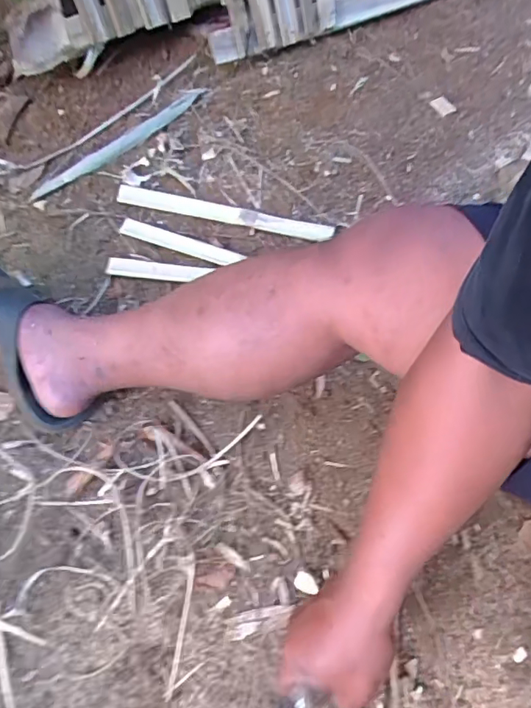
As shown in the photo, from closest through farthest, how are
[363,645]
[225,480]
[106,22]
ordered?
[363,645]
[225,480]
[106,22]

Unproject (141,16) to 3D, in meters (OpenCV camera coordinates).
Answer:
(-0.200, -0.545, 0.826)

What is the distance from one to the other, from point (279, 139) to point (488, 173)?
0.324m

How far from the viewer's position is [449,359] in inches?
13.04

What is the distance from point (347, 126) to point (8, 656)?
82.4 cm

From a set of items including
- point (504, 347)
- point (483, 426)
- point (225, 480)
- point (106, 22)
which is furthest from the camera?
point (106, 22)

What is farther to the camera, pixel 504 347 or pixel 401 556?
pixel 401 556

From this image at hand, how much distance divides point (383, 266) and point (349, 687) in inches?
12.89

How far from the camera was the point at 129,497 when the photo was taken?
1.947ft

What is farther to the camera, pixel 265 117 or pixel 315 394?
pixel 265 117

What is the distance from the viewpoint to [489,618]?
0.519m

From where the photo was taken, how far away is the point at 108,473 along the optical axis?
1.971ft

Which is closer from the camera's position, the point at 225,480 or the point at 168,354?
the point at 168,354

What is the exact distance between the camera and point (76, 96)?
86.8 cm

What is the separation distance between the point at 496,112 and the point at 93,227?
25.98 inches

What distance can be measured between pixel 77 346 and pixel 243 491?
249 mm

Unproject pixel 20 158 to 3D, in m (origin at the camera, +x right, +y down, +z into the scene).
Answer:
(-0.395, -0.316, 0.826)

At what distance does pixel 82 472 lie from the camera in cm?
59.2

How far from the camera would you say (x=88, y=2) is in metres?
0.783

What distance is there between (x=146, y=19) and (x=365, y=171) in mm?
438

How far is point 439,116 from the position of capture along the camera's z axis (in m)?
0.818

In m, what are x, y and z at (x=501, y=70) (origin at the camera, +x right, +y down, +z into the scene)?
(0.397, -0.476, 0.858)

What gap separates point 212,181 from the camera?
76.7 cm
